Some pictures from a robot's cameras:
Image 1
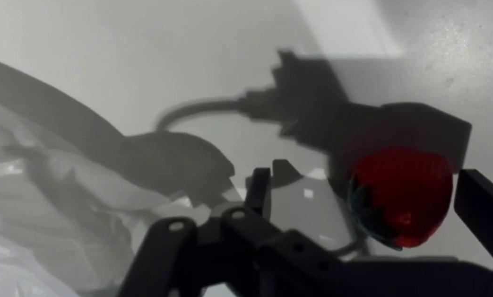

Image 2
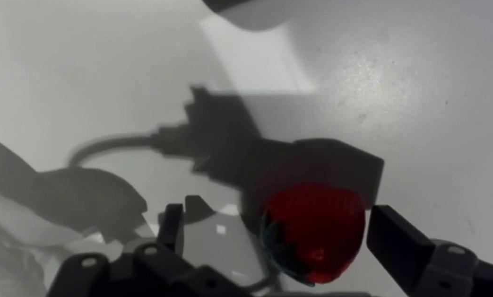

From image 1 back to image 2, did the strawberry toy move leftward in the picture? Yes
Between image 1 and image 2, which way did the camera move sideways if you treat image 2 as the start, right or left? Left
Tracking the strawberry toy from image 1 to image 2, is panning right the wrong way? Yes
